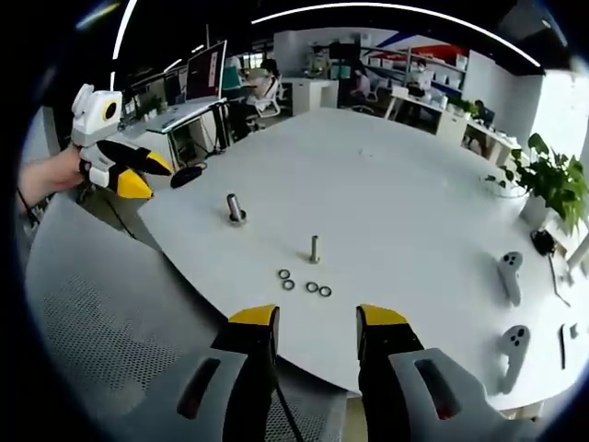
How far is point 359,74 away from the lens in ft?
11.36

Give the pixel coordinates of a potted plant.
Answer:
(543, 175)

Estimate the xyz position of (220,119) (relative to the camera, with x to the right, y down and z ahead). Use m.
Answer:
(-0.402, -0.456, 0.719)

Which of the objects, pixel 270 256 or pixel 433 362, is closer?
pixel 433 362

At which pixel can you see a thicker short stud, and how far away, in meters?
(236, 209), 0.338 meters

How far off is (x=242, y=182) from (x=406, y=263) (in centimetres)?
41.4

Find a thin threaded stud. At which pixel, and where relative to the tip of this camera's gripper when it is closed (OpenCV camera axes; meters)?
(315, 249), offset (-0.004, -0.015, 0.154)

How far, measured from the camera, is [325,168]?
513mm

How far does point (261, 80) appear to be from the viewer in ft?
6.46

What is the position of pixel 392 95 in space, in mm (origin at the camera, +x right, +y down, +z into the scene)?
(1191, -1824, 2210)

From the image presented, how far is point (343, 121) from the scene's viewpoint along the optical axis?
86.8 centimetres

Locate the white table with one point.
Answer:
(386, 184)

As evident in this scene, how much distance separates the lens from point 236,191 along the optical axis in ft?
1.45

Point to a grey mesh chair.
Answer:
[101,313]

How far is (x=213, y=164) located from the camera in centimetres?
55.2

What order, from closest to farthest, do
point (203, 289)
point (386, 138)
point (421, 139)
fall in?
point (203, 289)
point (386, 138)
point (421, 139)

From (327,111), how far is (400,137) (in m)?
0.48

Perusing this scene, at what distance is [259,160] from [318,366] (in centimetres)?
53.6

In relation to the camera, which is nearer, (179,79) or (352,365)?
(352,365)

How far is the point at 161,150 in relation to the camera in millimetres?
1479

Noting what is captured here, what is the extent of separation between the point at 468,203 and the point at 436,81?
17.320ft

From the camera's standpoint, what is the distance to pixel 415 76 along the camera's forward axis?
2.69 meters
